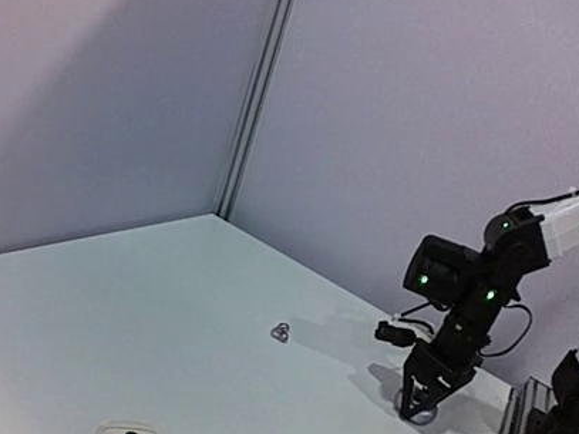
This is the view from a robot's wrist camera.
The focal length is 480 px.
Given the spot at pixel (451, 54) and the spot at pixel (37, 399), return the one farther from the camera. Looking at the spot at pixel (451, 54) and the spot at pixel (37, 399), the one further back is the spot at pixel (451, 54).
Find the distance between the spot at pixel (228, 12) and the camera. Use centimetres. From the lens, the spot at pixel (228, 12) is about 83.0 cm away.
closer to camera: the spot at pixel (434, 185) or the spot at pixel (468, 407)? Out of the spot at pixel (434, 185) and the spot at pixel (468, 407), closest to the camera is the spot at pixel (468, 407).
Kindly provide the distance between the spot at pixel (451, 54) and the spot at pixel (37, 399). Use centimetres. From the spot at pixel (451, 54) to the spot at pixel (37, 399) it is 81.8 cm.
